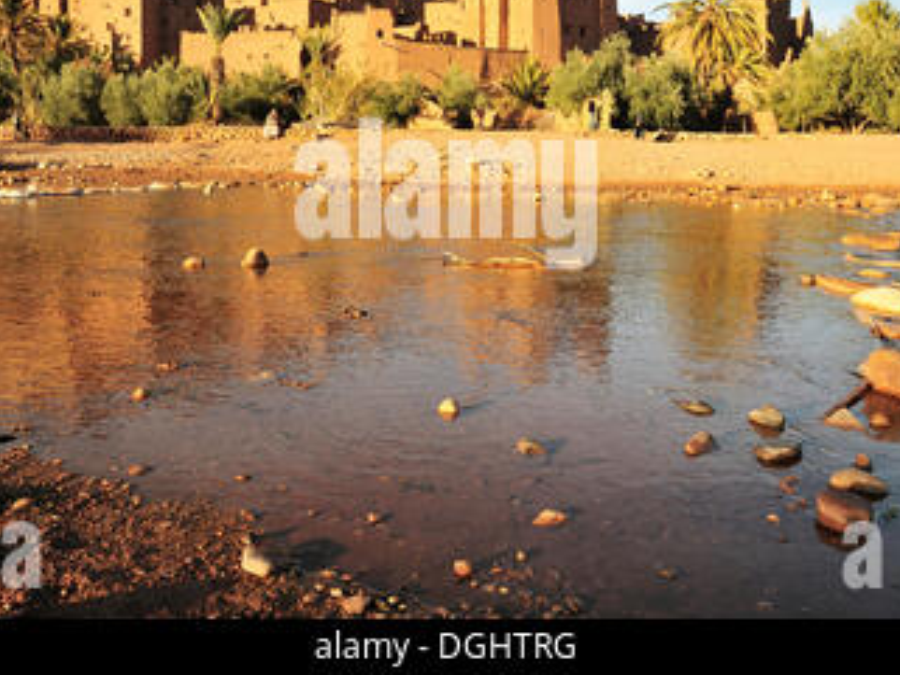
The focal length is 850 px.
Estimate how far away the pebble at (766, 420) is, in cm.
496.5
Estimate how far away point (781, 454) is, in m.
4.387
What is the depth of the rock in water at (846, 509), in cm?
367.9
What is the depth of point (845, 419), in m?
5.012
